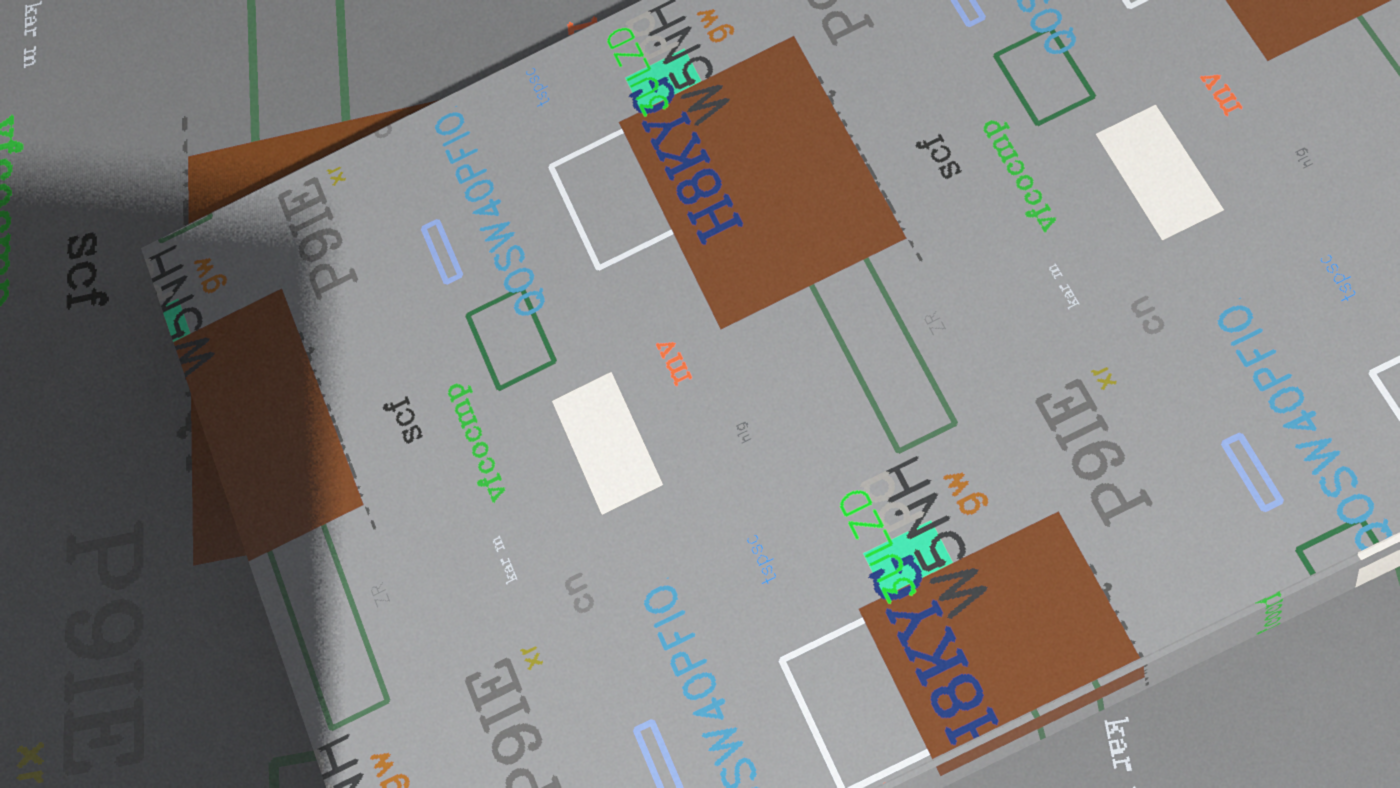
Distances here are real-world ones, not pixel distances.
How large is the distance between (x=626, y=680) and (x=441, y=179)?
0.105 m

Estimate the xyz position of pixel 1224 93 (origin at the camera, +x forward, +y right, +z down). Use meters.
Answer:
(0.362, 0.090, -0.052)

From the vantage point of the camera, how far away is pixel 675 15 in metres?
0.393

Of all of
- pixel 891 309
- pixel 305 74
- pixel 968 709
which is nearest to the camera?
pixel 968 709

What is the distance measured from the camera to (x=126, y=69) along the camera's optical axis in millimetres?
435

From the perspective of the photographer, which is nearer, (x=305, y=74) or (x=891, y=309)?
(x=891, y=309)

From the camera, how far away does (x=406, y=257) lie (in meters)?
0.385

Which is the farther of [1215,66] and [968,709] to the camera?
[1215,66]

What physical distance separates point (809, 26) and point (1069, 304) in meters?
0.075

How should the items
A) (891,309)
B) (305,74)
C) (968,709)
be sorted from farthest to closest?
1. (305,74)
2. (891,309)
3. (968,709)

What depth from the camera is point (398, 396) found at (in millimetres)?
373

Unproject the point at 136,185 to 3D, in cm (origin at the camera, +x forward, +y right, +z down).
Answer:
(42.3, -11.3, -4.2)

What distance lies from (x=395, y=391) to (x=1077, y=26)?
5.41 inches

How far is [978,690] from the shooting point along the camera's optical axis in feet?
1.081

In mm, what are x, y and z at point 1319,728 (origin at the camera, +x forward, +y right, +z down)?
(330, 97, 52)

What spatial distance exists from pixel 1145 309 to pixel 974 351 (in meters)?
0.029

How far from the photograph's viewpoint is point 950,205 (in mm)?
365

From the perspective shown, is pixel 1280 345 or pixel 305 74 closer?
pixel 1280 345

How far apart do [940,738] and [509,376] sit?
100 millimetres

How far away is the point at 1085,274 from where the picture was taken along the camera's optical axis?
354 millimetres

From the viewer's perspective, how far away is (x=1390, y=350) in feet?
1.107

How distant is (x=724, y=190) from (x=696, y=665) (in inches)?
3.45

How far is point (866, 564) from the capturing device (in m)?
0.342
